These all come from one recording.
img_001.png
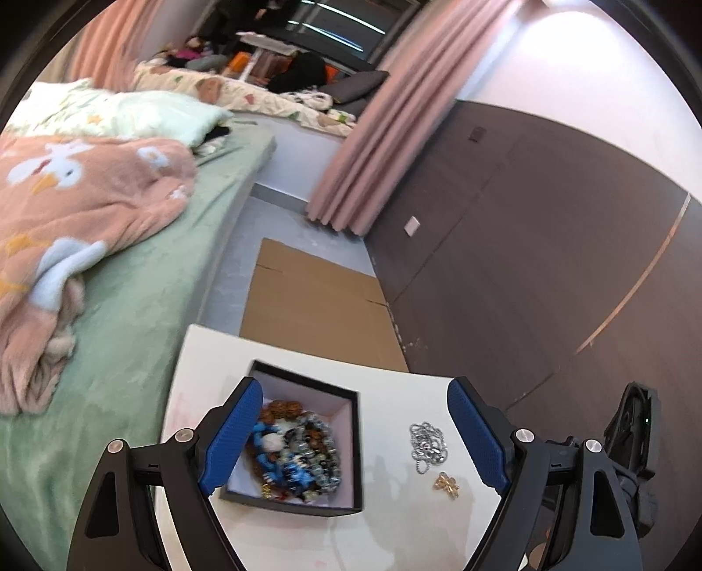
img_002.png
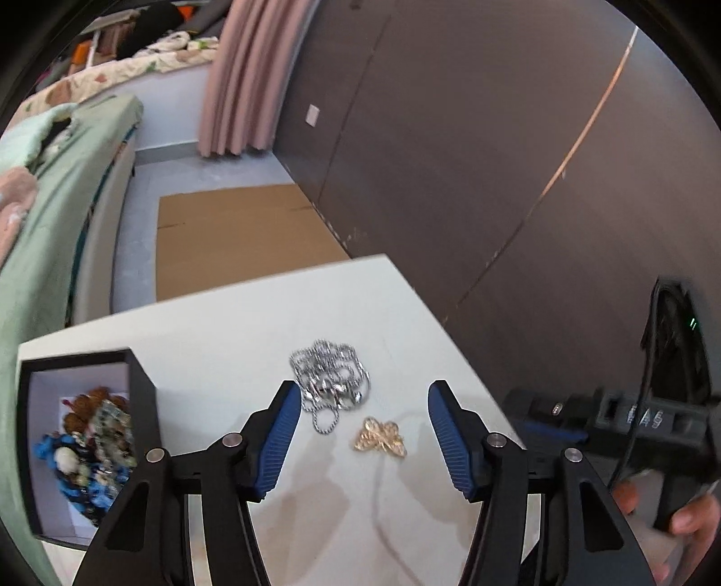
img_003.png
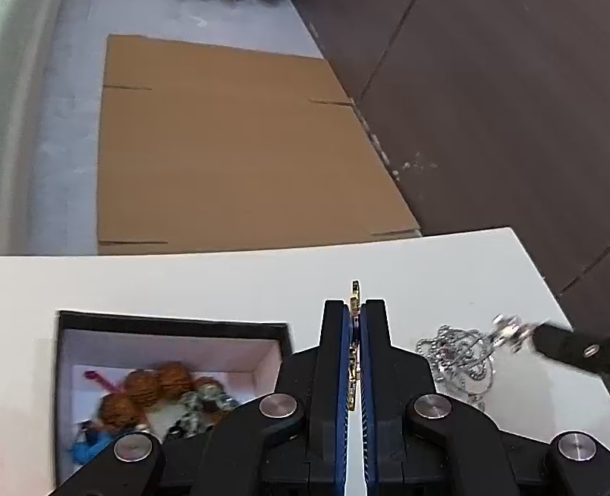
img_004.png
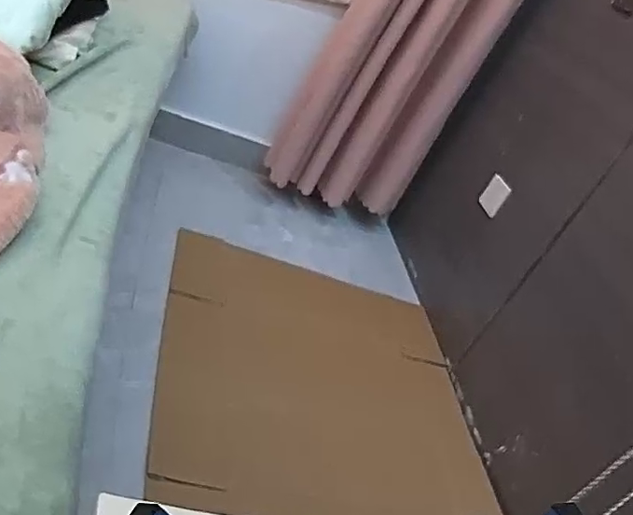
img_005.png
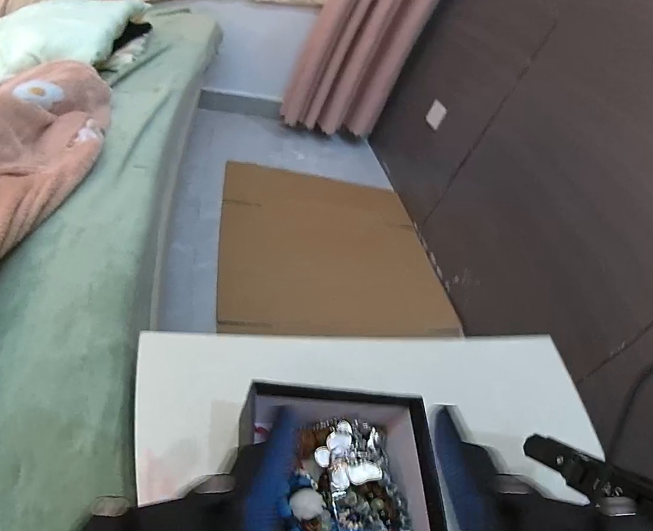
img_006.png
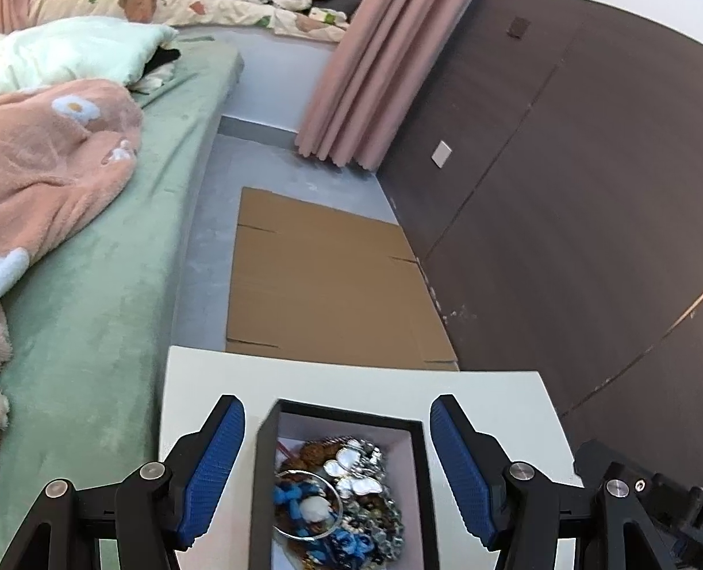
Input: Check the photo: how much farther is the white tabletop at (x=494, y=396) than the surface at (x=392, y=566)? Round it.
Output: 0.17 m more distance.
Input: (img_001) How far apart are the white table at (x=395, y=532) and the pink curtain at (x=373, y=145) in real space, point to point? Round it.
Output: It comes to 1.56 m.
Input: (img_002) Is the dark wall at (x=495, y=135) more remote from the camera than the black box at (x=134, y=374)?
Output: yep
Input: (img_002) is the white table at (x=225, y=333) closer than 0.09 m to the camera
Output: nope
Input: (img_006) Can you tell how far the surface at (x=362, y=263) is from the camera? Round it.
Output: Looks like 1.20 m.
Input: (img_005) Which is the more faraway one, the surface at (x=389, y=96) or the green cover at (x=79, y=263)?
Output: Looks like the surface at (x=389, y=96).
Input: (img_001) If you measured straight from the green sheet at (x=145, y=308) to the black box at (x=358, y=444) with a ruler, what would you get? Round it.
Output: About 0.27 m.
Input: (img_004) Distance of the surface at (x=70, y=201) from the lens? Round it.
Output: About 0.47 m from the camera.
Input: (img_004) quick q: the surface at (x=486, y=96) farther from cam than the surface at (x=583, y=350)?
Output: yep
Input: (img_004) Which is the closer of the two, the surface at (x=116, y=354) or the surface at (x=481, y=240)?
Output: The closer one is the surface at (x=116, y=354).
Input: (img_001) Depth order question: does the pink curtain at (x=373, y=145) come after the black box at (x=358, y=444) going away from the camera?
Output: yep
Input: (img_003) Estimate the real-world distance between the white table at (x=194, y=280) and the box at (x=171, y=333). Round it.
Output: Roughly 0.08 m in a straight line.
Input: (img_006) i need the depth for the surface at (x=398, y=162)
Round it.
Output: About 1.58 m.
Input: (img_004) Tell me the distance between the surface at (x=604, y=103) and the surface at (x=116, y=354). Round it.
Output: roughly 1.10 m
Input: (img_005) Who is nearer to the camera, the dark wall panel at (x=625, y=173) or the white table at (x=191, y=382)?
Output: Closer: the white table
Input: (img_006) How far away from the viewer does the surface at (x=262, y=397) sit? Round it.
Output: 0.25 m or so.
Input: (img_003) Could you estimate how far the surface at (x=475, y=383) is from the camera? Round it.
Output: Around 0.30 m.
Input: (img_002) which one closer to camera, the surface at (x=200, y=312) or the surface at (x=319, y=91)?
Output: Going with the surface at (x=200, y=312).
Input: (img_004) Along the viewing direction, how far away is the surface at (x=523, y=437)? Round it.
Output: Maybe 1.03 m.
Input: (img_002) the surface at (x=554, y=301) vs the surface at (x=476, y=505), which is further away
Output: The surface at (x=554, y=301) is further away.
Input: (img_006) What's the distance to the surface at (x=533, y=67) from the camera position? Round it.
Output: Its depth is about 0.87 m.
